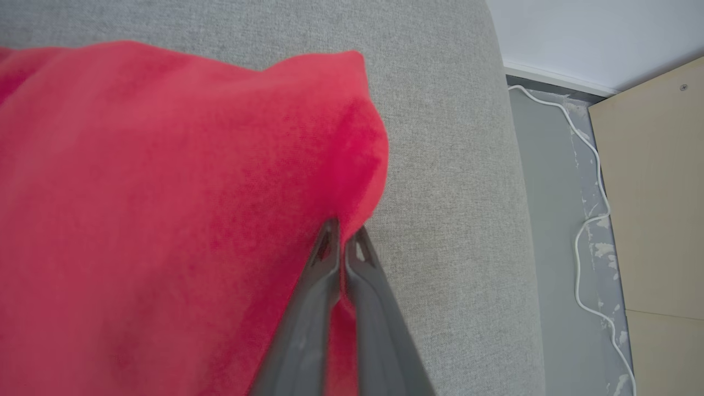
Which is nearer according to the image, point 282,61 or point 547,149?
point 282,61

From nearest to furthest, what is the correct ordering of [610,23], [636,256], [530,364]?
[530,364] < [610,23] < [636,256]

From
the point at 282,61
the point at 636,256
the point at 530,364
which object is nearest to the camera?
the point at 282,61

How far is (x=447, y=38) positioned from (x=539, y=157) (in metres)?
0.644

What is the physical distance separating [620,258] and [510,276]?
2.546 feet

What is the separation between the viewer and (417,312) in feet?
0.506

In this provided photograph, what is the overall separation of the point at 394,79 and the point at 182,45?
12.4cm

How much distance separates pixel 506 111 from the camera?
21.7cm

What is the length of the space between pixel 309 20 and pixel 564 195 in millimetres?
790

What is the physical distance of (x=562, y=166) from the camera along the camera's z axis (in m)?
0.708

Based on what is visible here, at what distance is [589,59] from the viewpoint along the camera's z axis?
564 mm

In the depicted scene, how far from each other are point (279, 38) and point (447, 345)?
0.675ft

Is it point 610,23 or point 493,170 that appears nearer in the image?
point 493,170

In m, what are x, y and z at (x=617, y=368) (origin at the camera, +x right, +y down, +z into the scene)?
(0.654, 0.420, 0.616)

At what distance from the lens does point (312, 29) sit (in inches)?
6.57

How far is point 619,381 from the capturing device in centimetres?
61.3

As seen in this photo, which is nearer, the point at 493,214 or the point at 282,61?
the point at 282,61

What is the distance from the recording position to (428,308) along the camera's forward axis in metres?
0.157

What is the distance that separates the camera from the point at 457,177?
18.2 cm

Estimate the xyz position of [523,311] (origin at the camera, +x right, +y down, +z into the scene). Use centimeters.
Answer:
(11.8, 7.8, 18.0)

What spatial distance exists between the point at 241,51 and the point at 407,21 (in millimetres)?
127

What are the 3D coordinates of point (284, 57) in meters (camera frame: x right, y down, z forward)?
(-0.038, -0.080, 0.155)

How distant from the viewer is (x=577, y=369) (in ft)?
1.941
